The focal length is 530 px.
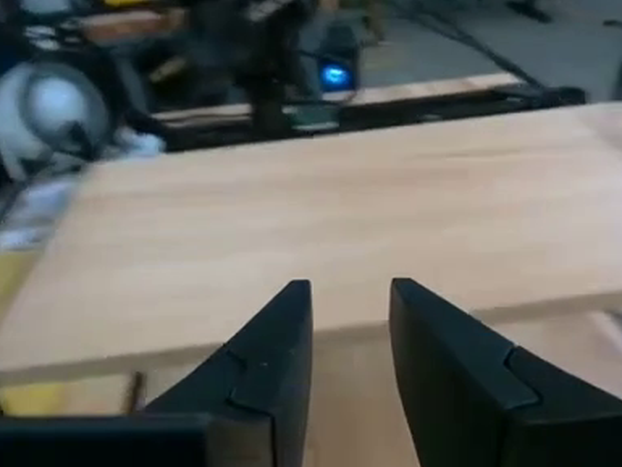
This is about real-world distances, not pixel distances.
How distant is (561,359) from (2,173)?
66.9cm

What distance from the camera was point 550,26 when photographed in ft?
11.35

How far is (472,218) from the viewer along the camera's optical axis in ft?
0.94

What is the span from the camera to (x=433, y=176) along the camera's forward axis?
0.33 m

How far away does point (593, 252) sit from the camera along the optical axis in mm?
253

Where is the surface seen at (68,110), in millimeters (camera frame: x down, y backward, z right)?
(-126, -536, -249)

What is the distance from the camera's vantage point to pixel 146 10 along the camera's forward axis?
1574 mm

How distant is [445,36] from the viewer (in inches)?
131.71

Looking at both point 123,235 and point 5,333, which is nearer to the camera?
point 5,333

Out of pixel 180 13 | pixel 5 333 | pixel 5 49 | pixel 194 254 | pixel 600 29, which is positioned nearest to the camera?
pixel 5 333

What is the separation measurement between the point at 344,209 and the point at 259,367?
239 mm

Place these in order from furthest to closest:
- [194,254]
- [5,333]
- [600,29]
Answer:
[600,29] > [194,254] > [5,333]

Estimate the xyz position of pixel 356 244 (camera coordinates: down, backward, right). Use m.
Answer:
(0.006, -0.276, 0.024)

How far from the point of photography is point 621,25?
11.011 feet

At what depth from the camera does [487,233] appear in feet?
0.90

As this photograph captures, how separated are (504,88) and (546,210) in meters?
0.55

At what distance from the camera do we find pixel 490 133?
14.61 inches

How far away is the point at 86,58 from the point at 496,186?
1.482ft

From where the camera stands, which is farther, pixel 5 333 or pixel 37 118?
pixel 37 118

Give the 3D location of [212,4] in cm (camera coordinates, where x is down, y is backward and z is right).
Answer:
(-21.5, -48.7, -9.2)

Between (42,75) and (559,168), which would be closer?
(559,168)

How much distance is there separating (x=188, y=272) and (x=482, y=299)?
0.471 feet

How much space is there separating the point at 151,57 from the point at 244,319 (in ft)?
1.34
